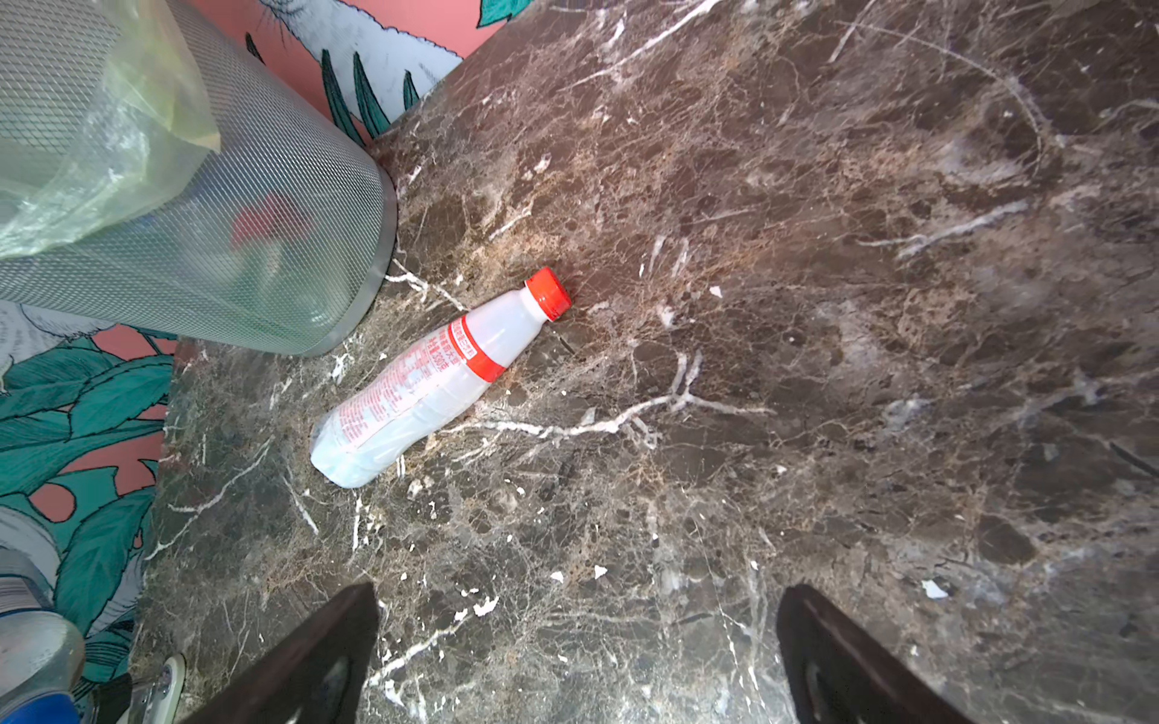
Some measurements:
### Is the milky white plastic bottle seen at <436, 378> too wide for the jaws at an opening of 4cm? Write 1 for yes and 0 for no.
1

### i want the milky white plastic bottle seen at <436, 378> where the red cap seen at <545, 288> is. how far left/right, up/down and forward/back in camera terms? (in centimeters) Positive means right and down and forward.
[6.9, -5.4, -0.1]

